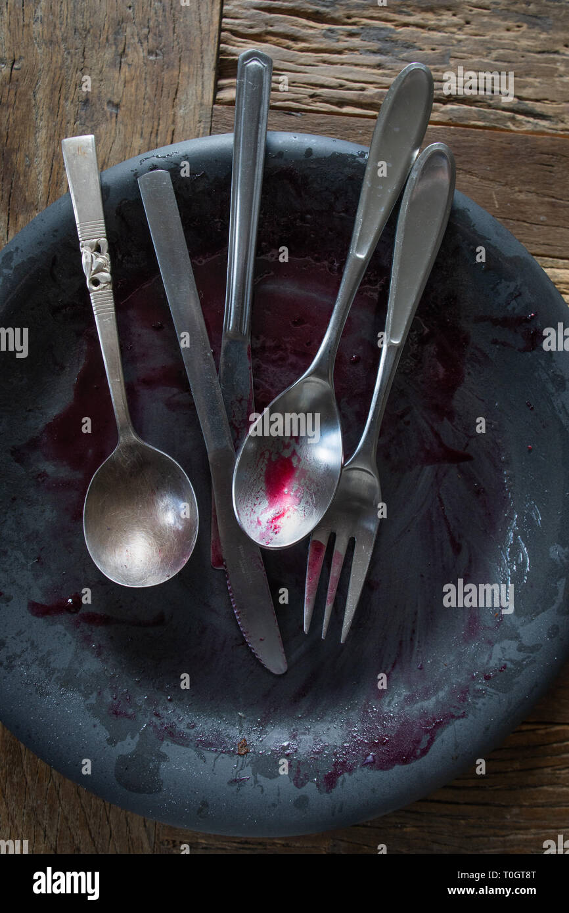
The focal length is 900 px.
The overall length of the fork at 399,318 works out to 18.8 centimetres.
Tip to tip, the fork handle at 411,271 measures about 12.2 centimetres.
